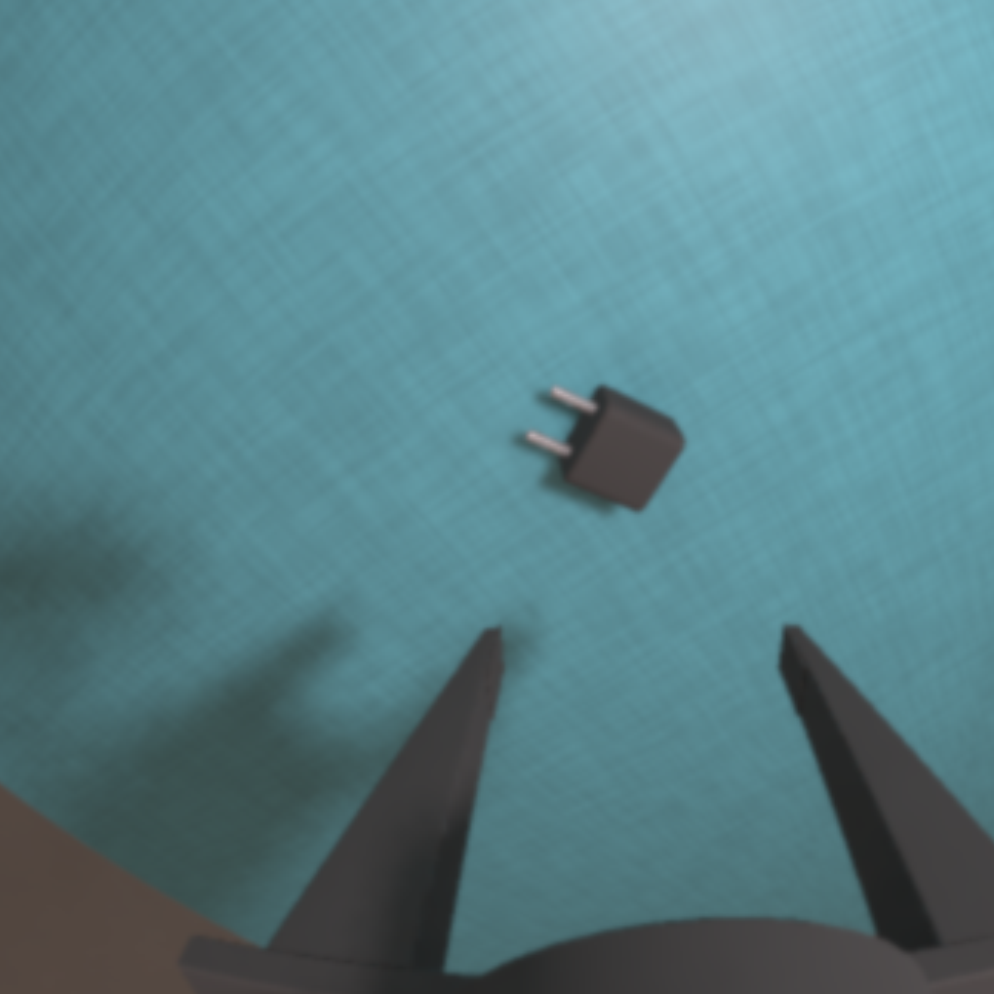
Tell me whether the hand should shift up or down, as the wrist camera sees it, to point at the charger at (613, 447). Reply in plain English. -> In image space, the end effector points at the charger at (613, 447) after moving up.
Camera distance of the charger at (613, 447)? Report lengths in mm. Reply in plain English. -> The charger at (613, 447) sits 256 millimeters from the camera.
